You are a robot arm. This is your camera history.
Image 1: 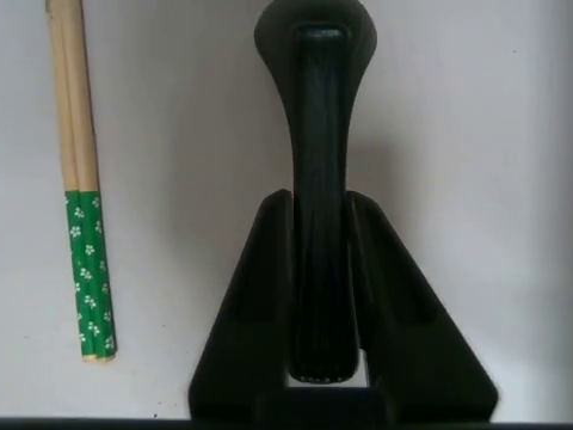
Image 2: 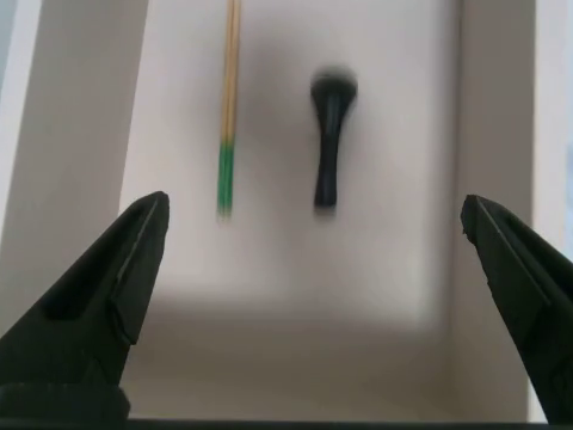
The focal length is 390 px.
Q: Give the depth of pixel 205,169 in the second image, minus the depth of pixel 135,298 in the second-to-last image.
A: 0.223 metres
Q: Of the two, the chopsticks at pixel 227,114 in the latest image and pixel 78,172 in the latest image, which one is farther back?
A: the chopsticks at pixel 227,114 in the latest image
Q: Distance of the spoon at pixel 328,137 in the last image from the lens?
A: 0.389 metres
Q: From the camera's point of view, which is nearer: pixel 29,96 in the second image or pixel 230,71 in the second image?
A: pixel 29,96 in the second image
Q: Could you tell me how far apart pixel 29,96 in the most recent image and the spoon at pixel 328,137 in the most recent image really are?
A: 0.250 metres
